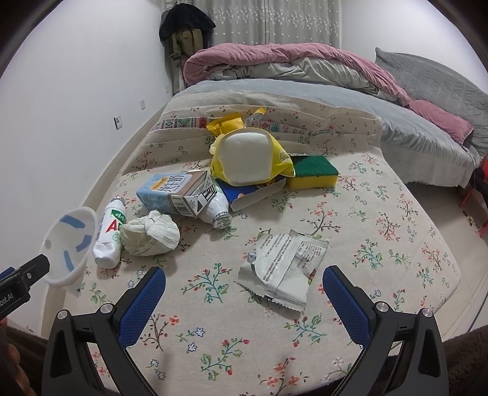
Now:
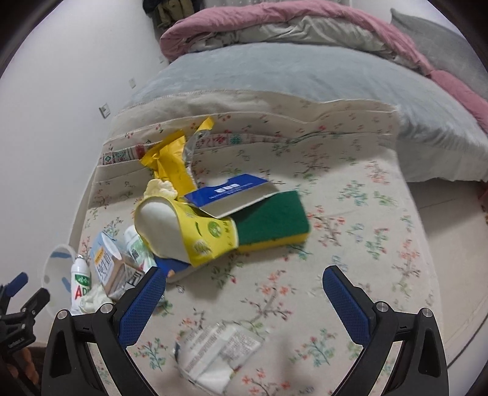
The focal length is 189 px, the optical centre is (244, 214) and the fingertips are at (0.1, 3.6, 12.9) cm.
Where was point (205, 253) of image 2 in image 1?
[285, 160]
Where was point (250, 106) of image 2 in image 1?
[287, 106]
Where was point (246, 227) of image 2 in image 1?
[298, 167]
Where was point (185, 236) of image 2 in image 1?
[275, 145]
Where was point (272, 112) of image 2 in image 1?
[301, 111]
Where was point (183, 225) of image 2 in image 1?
[271, 140]
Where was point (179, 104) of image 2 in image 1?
[238, 96]
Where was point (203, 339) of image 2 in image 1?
[278, 243]
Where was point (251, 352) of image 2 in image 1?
[321, 255]
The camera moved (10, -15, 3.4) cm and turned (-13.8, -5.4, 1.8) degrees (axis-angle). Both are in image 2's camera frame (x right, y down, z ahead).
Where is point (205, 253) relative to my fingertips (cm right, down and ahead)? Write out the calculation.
In image 1: (285, 160)
Lens distortion: small
With the camera's turn undone = (285, 160) rotated by (13.8, 5.4, -1.8) degrees = (307, 102)
Disparity in y = 102 - 253 = -151 px
Pixels from centre = 102 - 214 = -112 px
Depth = (focal length × move down - pixels from centre × move ahead) / disparity = (189 × (-15) - (-112) × 3.4) / (-151) = (-2835 - (-380.8)) / (-151) = -2454.2 / (-151) = 16.3 cm
Right of the camera ≈ -3.5 cm
Down from the camera ≈ 3.5 cm
From the fingertips = (right, down, depth) - fingertips = (-3.5, 3.5, 16.3) - (0.1, 3.6, 12.9) = (-3.6, -0.1, 3.4) cm
Would the fingertips close on that exact spot? no
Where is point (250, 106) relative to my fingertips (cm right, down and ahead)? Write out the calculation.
In image 1: (287, 106)
Lens distortion: too large to triangulate
Depth by eye ≈ 22.5 cm
Right of the camera ≈ 0.8 cm
Down from the camera ≈ -14.7 cm
From the fingertips = (right, down, depth) - fingertips = (0.8, -14.7, 22.5) - (0.1, 3.6, 12.9) = (0.7, -18.3, 9.6) cm
Would the fingertips close on that exact spot? no
